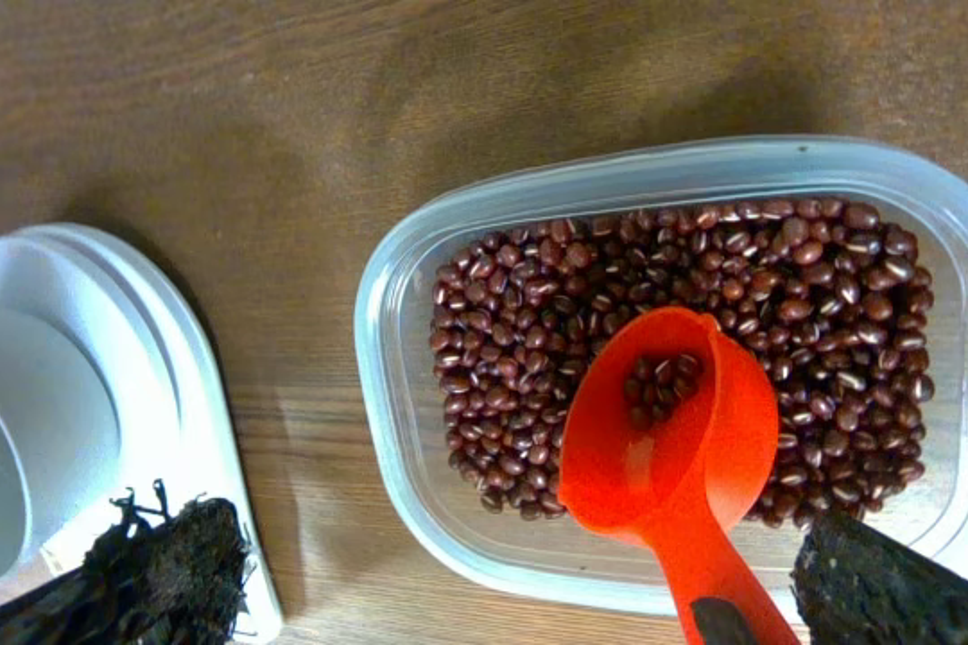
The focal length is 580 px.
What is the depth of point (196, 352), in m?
0.262
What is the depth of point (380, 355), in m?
0.165
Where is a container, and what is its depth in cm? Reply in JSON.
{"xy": [544, 561], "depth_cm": 17.0}
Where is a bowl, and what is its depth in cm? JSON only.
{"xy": [38, 418], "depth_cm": 21.9}
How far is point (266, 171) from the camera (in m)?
0.251
